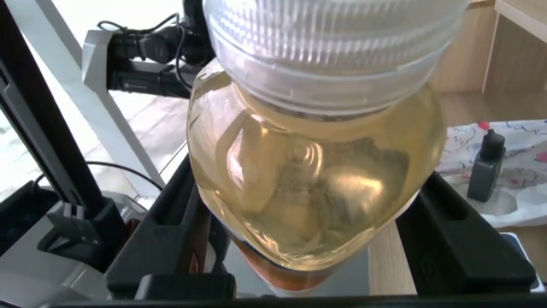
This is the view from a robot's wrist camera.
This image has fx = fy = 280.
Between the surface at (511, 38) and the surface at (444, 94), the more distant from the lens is the surface at (444, 94).
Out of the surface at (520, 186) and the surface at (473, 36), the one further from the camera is the surface at (473, 36).
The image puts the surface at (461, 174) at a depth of 592 mm.
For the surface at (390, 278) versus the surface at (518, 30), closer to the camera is the surface at (390, 278).
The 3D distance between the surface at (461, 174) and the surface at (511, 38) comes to 416 mm.
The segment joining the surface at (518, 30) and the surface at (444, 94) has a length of 227 mm.
